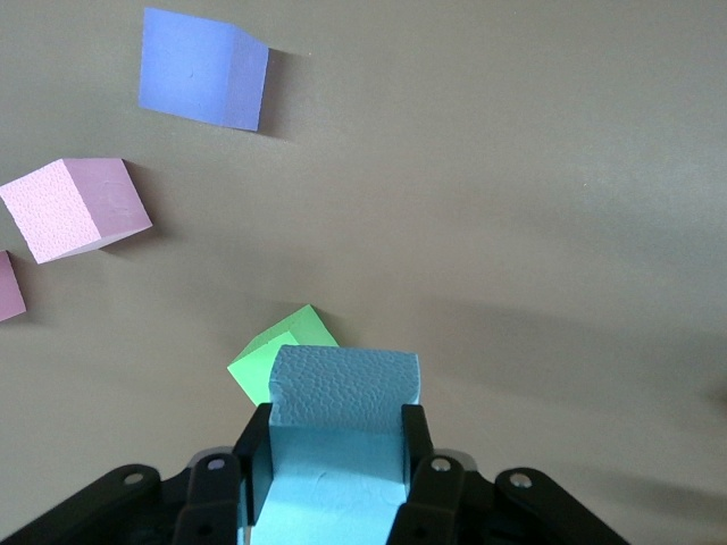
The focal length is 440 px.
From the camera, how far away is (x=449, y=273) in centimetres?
34.8

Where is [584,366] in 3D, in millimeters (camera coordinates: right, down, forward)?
(176, 72, 354)

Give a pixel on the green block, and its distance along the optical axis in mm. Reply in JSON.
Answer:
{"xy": [256, 369], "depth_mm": 325}

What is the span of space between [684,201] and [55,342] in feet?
1.80

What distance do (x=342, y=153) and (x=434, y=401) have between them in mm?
220

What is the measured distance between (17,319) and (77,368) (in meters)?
0.07

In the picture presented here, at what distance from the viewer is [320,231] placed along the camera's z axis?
0.35 meters

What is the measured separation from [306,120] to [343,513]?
0.27 metres

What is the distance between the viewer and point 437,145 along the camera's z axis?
1.063 ft

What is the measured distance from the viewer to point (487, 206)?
1.086ft

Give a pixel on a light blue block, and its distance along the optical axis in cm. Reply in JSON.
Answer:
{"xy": [340, 397], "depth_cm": 15.3}

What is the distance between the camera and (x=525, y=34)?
29.7cm

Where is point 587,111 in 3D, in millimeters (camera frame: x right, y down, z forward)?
(154, -116, 305)

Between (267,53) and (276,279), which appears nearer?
(267,53)

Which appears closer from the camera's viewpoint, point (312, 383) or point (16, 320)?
point (312, 383)

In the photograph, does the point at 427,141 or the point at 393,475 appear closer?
the point at 393,475

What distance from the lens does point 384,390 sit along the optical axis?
158 millimetres

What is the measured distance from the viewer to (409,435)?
13.5 centimetres

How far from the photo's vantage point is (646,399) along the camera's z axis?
0.35 meters
